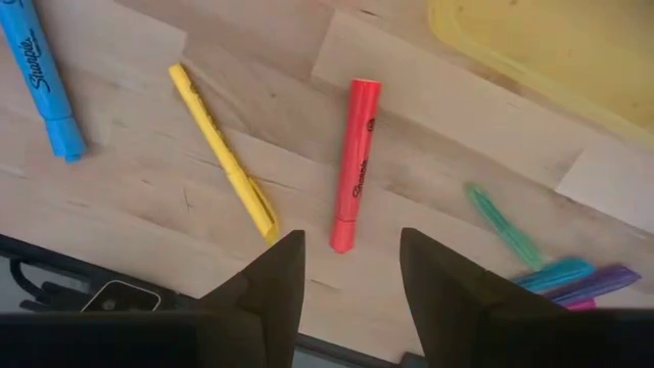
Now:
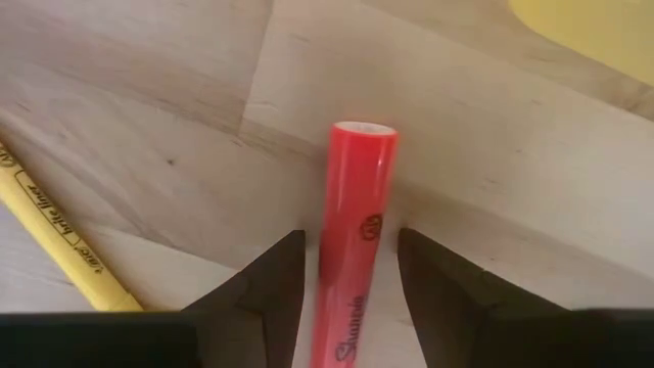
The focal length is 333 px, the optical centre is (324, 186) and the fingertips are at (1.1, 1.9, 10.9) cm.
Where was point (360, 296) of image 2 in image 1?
[365, 161]
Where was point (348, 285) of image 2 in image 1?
[359, 154]
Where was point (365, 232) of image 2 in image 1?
[368, 127]
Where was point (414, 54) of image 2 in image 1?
[390, 49]
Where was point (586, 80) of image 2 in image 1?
[463, 64]
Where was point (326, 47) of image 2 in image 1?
[351, 43]
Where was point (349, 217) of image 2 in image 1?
[362, 120]
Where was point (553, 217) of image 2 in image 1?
[449, 127]
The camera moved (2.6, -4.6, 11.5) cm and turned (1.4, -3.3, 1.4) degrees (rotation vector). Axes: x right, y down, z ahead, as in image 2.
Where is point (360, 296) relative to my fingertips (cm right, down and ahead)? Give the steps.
Same point in image 1: (365, 161)
Lens distortion: small
Without the rotation = (365, 161) rotated by (-1.4, 3.3, -1.4) degrees = (384, 168)
Shift in y = 168 - 296 = -128 px
Pixels from centre = 168 - 186 = -18 px
Depth = (focal length * move down - pixels from centre * move ahead) / shift = (333 * (-4.6) - (-18) * 11.5) / (-128) = (-1531.8 - (-207)) / (-128) = -1324.8 / (-128) = 10.3 cm
Right of the camera = (x - centre x) * depth / focal length = (360 - 324) * 10.3 / 333 = 1.1 cm
Down from the camera = (y - centre y) * depth / focal length = (296 - 186) * 10.3 / 333 = 3.4 cm
From the fingertips = (right, down, depth) - fingertips = (1.1, 3.4, 10.3) - (1.1, 1.9, 10.9) = (0.0, 1.5, -0.6) cm
Would closing now pinch that exact spot? maybe
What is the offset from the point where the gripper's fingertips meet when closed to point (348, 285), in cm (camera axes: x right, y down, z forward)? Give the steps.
Same point in image 1: (359, 154)
Lens distortion: small
Without the rotation = (359, 154) rotated by (-1.4, 3.3, -1.4) degrees = (378, 161)
Shift in y = 161 - 285 = -124 px
Pixels from centre = 161 - 186 = -25 px
Depth = (focal length * move down - pixels from centre * move ahead) / shift = (333 * (-4.6) - (-25) * 11.5) / (-124) = (-1531.8 - (-287.5)) / (-124) = -1244.3 / (-124) = 10.0 cm
Right of the camera = (x - centre x) * depth / focal length = (348 - 324) * 10.0 / 333 = 0.7 cm
Down from the camera = (y - centre y) * depth / focal length = (285 - 186) * 10.0 / 333 = 3.0 cm
From the fingertips = (right, down, depth) - fingertips = (0.7, 3.0, 10.0) - (1.1, 1.9, 10.9) = (-0.4, 1.1, -0.9) cm
Would closing now pinch that exact spot? yes
